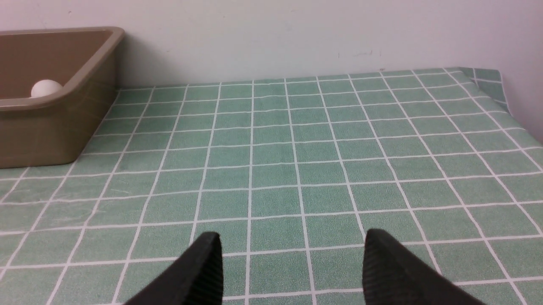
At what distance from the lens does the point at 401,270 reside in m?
0.089

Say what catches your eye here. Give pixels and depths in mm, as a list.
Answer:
- box (55,126): 376 mm

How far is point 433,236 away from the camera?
1.032 feet

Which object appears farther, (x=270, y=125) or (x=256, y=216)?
(x=270, y=125)

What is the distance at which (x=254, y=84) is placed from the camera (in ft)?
1.845

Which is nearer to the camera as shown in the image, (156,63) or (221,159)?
(221,159)

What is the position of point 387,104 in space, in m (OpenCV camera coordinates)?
(0.139, -0.071, 0.498)

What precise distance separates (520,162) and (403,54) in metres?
0.249

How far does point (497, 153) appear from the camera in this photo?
0.402m

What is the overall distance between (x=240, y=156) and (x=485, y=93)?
1.114 ft

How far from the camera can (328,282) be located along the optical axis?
0.282 metres

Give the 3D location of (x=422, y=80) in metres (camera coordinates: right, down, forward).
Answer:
(0.203, -0.113, 0.551)

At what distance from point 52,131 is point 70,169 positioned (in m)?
0.048

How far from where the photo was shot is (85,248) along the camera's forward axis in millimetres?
318

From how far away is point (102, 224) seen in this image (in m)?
0.340

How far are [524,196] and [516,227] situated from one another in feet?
0.149

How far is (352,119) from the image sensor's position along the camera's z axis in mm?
471

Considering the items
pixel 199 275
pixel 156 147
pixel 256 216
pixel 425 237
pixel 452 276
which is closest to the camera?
pixel 199 275
